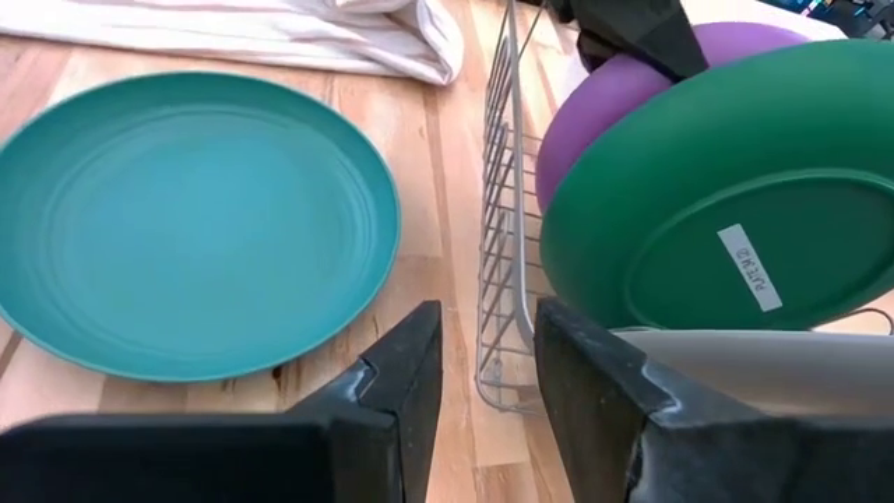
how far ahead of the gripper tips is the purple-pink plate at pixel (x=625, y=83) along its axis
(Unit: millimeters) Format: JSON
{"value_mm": 176}
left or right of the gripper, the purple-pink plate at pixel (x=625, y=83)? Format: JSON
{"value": "right"}
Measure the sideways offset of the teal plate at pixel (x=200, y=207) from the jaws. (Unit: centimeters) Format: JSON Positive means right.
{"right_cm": -19.1}
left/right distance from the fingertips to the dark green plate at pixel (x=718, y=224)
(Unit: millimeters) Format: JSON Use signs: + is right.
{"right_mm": 127}
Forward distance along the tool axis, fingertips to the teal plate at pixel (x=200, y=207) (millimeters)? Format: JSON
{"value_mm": 225}
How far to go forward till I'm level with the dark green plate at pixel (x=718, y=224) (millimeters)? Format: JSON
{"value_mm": 123}
